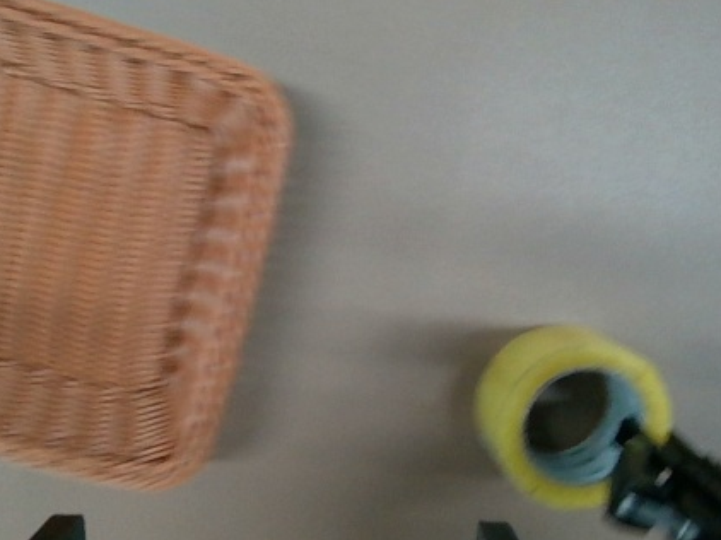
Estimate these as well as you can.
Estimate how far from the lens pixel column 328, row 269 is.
42.6cm or so.

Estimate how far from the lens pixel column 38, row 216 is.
39.5cm or so.

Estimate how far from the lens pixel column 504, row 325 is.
45.0cm or so.

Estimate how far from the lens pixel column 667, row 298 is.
46.2cm or so.

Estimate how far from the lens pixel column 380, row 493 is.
45.8cm or so.

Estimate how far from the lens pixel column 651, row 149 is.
44.2cm or so.

